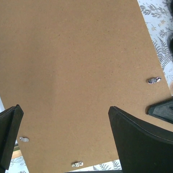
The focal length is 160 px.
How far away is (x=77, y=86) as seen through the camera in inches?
11.06

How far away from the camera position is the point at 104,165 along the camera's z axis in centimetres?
40.8

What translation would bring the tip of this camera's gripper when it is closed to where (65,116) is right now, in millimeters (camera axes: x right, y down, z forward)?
(-19, 35, 138)

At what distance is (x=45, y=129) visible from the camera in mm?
288

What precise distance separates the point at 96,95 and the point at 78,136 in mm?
84

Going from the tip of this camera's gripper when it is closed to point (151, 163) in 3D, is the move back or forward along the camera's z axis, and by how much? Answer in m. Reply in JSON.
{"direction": "back", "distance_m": 0.068}

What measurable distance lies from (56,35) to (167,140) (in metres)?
0.253

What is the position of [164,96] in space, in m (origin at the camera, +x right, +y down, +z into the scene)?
(0.131, 0.017, 0.281)

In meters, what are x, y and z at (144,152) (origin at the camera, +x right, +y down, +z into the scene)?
(0.030, 0.035, 0.086)

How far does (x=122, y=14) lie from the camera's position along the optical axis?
0.893 feet

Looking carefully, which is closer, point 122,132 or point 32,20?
point 122,132

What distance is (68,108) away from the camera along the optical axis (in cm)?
28.4

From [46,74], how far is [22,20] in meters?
0.112

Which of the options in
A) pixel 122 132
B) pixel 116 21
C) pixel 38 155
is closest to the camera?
pixel 122 132

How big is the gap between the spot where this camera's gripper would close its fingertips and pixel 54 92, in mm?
141

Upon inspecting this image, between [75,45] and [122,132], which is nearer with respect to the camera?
[122,132]

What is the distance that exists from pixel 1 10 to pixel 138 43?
264 millimetres

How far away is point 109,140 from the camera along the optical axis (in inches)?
11.39

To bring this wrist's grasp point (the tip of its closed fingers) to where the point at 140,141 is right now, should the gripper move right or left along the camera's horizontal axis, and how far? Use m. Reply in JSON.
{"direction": "right", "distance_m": 0.051}

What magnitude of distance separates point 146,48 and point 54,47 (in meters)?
0.159

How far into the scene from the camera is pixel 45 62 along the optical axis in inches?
11.04

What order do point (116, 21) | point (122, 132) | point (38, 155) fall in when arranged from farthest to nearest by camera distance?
point (38, 155), point (116, 21), point (122, 132)

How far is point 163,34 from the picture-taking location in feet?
1.583

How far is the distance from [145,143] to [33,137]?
25.4cm

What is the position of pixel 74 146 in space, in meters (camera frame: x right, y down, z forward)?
(-0.023, 0.114, 0.291)

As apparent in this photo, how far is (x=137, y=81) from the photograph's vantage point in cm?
28.0
